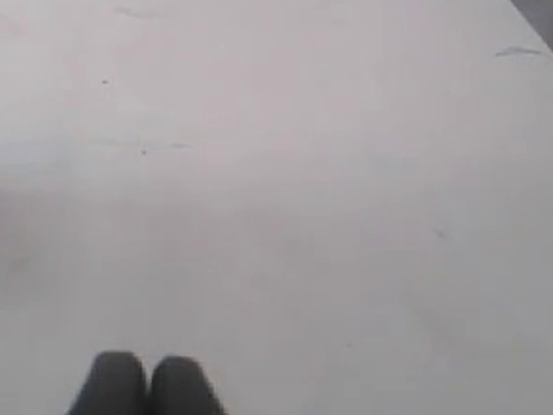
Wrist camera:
Estimate depth: the spot at column 463, row 408. (Unit: meters) No need to be exact.

0.35

Which lies at a shorter distance from the camera: the spot at column 267, row 270 or the spot at column 254, row 389?

spot at column 254, row 389

How far is the spot at column 326, row 306 from me, looking through this camera? (Unit: meters) No need to be exact.

0.39

distance from camera to the spot at column 347, row 211? (Unit: meters) No need to be exact.

0.45

Depth to the spot at column 321, row 376, please. (Unit: meters) No need to be exact.

0.36

